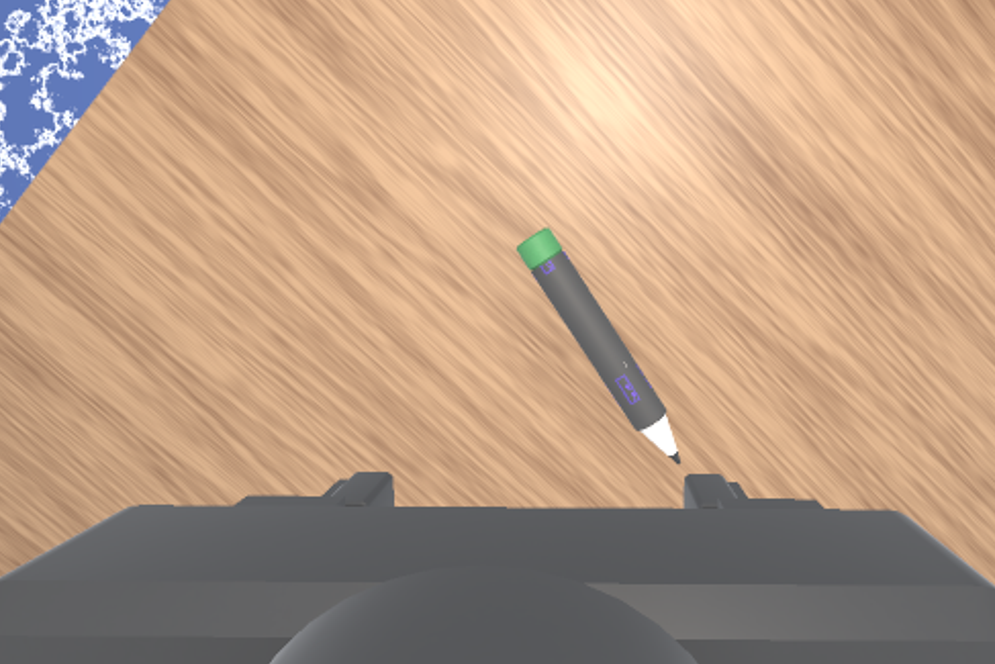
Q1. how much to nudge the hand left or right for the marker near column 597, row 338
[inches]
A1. 0.7 in right

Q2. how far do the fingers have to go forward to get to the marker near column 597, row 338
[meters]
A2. 0.111 m

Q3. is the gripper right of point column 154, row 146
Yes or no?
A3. yes

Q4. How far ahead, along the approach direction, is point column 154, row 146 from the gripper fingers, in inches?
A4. 5.1 in

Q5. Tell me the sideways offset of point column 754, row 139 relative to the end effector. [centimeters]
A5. 8.4 cm right

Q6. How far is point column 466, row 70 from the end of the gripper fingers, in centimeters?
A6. 18.9 cm

